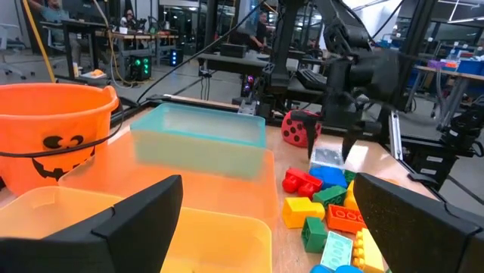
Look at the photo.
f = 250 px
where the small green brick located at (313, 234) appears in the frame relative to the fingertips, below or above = below
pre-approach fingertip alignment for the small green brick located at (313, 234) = right: 7.6 centimeters / down: 16.0 centimeters
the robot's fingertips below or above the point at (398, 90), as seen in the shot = below
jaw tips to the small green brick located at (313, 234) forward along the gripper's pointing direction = 15.0 centimeters
